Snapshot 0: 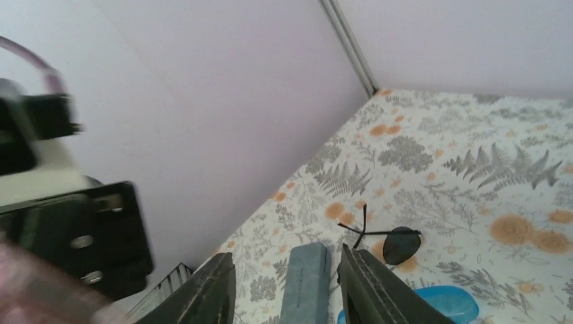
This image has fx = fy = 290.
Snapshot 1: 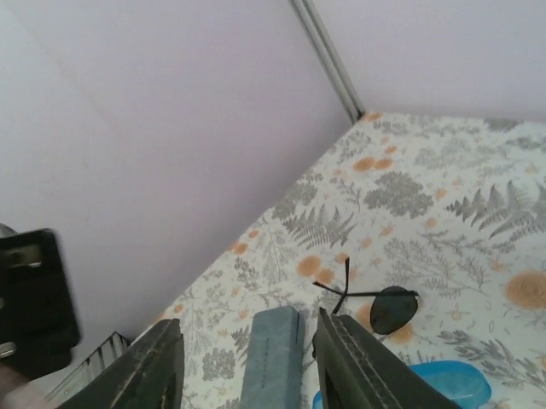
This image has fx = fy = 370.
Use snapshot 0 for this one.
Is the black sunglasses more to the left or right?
Right
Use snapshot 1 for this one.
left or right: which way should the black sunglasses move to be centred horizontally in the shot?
Left
